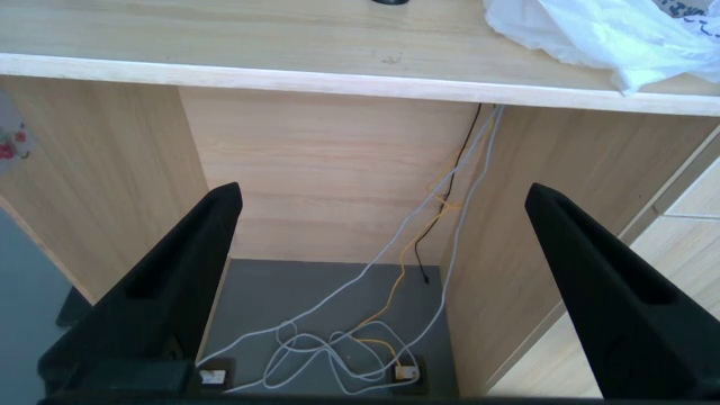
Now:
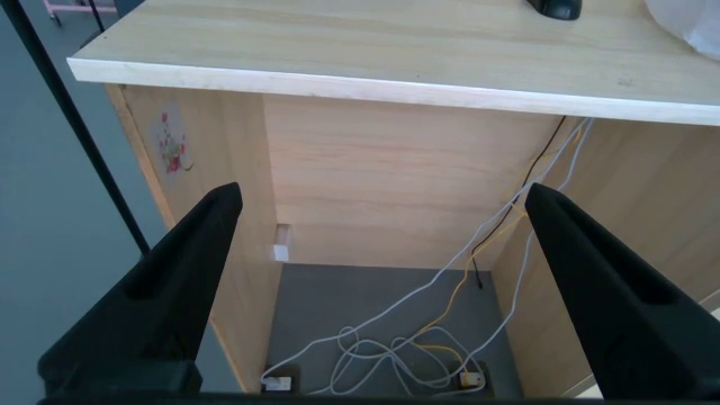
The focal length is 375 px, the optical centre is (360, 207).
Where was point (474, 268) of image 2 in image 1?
[417, 262]
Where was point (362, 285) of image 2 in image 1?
[306, 279]
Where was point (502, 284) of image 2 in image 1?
[445, 278]
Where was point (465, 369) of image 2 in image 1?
[398, 362]
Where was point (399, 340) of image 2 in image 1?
[338, 334]
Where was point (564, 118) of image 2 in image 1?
[480, 106]
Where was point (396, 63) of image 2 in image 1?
[154, 43]
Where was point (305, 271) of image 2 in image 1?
[251, 266]
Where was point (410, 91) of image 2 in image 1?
[151, 68]
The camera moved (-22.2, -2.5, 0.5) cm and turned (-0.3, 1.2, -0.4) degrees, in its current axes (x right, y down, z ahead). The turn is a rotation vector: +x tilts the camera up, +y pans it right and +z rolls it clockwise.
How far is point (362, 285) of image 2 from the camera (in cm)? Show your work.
Match in image 1: (306, 279)
Lens distortion: small
Without the rotation = (306, 279) rotated by (0.3, -1.2, 0.4) degrees = (298, 277)
Parallax in x = 298 - 362 = -64 px
Pixels from centre = 298 - 360 = -62 px
Depth = (focal length * move right - pixels from centre * move ahead) / parallax = (375 * (-22.2) - (-62) * 0.5) / (-64) = (-8325 - (-31)) / (-64) = -8294 / (-64) = 129.6 cm
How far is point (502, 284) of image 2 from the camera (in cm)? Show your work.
Match in image 1: (445, 278)
Lens distortion: small
Without the rotation = (445, 278) rotated by (0.3, -1.2, 0.4) degrees = (436, 276)
Parallax in x = 436 - 502 = -66 px
Pixels from centre = 436 - 360 = 76 px
Depth = (focal length * move right - pixels from centre * move ahead) / parallax = (375 * (-22.2) - 76 * 0.5) / (-66) = (-8325 - 38) / (-66) = -8363 / (-66) = 126.7 cm
